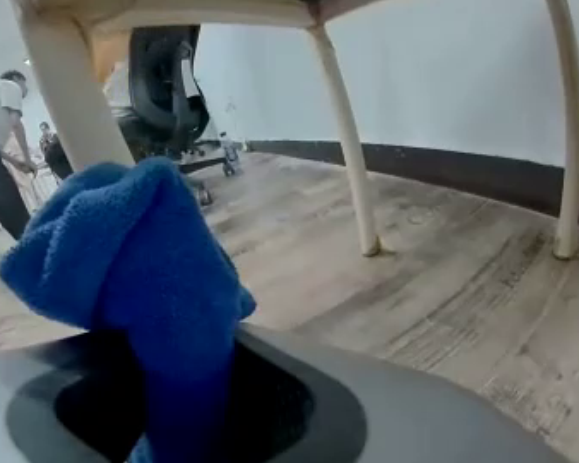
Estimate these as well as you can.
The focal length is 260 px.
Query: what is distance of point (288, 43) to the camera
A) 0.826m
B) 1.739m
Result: A)
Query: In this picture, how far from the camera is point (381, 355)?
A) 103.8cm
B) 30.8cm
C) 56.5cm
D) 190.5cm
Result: B)
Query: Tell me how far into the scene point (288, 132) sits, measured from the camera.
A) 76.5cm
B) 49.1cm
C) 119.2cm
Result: C)
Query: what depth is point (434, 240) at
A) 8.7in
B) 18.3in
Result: B)
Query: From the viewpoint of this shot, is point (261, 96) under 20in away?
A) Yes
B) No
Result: B)
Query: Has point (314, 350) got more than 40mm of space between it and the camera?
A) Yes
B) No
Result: A)
